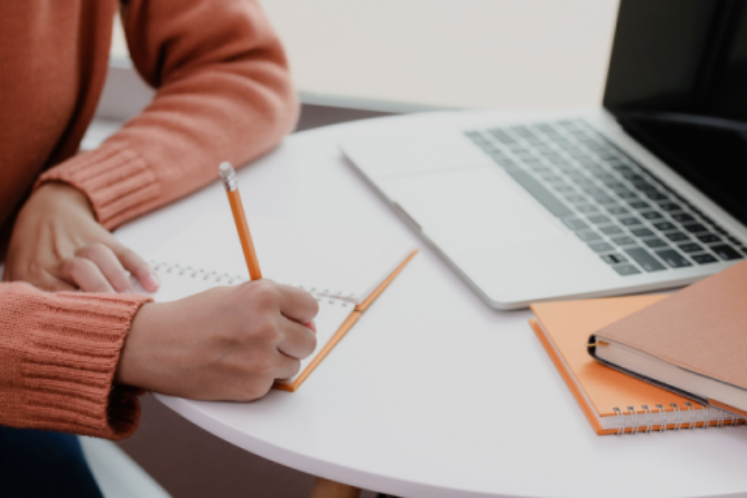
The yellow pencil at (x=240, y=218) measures 7 millimetres across.
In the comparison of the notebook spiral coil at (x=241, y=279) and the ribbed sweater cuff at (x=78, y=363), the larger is the notebook spiral coil.
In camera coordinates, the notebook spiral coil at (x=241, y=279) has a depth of 768 millimetres.
